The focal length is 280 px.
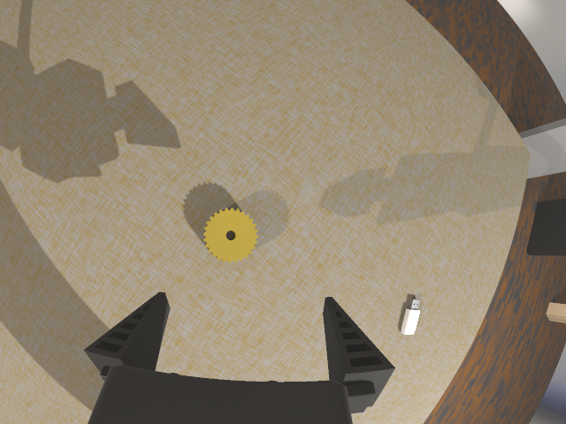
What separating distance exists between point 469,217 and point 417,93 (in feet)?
0.611

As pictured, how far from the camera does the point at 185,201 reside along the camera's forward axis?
238 mm

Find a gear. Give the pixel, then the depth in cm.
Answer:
(240, 240), 22.5 cm

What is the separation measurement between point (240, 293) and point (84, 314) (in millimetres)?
153

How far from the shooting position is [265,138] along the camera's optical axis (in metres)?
0.262

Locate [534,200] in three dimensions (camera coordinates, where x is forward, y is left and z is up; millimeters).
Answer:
(1847, -2318, 110)

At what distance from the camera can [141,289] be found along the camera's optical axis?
22.1 centimetres

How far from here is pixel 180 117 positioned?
242 millimetres

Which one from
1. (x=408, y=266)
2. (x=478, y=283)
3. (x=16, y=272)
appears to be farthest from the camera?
(x=478, y=283)

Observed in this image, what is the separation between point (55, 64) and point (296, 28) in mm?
283

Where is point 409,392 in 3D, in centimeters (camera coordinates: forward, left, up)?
(28.8, -16.6, -23.7)

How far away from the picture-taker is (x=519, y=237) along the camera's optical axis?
1.715 meters

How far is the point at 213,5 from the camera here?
0.847ft

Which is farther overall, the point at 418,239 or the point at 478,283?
the point at 478,283

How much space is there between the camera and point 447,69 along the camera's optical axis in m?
0.353

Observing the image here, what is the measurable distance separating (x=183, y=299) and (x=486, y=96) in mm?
555

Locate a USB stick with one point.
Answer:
[410, 317]

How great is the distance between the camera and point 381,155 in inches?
11.69
